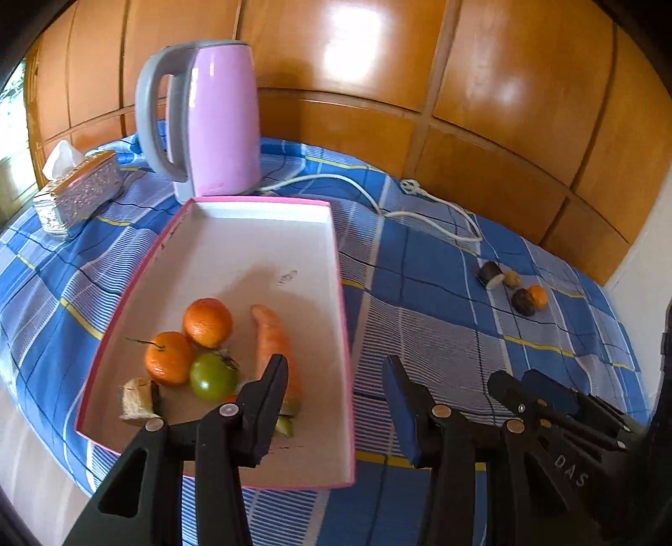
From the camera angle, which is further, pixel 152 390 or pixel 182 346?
pixel 182 346

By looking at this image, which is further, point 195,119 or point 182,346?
point 195,119

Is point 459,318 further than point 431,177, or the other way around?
point 431,177

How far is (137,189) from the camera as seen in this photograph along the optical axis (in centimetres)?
34.5

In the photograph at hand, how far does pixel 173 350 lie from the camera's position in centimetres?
14.3

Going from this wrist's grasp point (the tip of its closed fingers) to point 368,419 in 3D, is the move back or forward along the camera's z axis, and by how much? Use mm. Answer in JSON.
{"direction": "forward", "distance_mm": 36}

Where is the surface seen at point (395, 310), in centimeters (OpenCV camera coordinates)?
(6.1, 1.8, 24.6)

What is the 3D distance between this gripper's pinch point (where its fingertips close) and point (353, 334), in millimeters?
87

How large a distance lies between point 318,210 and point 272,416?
0.262 metres

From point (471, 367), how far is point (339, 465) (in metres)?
0.153

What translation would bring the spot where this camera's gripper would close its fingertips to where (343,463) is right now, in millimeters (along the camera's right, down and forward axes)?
(6, 73, 5)

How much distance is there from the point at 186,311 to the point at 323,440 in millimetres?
131

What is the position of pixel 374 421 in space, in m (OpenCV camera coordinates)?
(0.029, 0.093, 0.165)

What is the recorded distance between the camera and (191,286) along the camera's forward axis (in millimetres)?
219

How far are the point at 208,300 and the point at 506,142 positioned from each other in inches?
21.51

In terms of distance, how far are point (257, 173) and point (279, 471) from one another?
0.369 metres

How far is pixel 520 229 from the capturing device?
0.468 m

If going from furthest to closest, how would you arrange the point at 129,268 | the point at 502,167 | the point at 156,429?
the point at 502,167, the point at 129,268, the point at 156,429

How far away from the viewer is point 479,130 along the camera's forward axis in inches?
13.94

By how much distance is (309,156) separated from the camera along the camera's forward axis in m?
0.436

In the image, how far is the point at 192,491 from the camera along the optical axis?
0.108m

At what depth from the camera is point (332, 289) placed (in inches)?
9.18

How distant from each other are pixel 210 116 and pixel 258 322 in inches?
10.00

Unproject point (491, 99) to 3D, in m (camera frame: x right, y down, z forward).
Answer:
(0.285, -0.348, 0.301)

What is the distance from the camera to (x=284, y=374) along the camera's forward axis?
10.5cm

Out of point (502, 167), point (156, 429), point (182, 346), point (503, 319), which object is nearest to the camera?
point (156, 429)

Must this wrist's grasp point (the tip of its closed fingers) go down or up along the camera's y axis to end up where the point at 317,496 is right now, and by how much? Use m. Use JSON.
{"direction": "down", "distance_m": 0.093}
